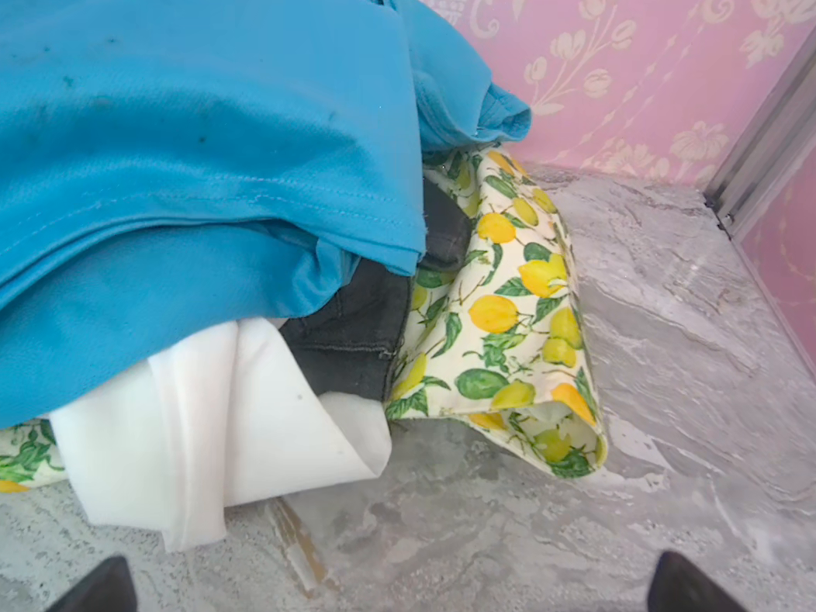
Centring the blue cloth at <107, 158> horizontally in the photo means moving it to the right.
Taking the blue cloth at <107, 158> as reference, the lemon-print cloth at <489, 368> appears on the right side in the photo.
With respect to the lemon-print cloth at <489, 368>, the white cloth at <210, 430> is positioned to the left in the frame.
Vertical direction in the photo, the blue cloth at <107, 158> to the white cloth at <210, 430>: down.
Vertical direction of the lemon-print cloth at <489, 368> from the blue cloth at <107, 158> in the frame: down
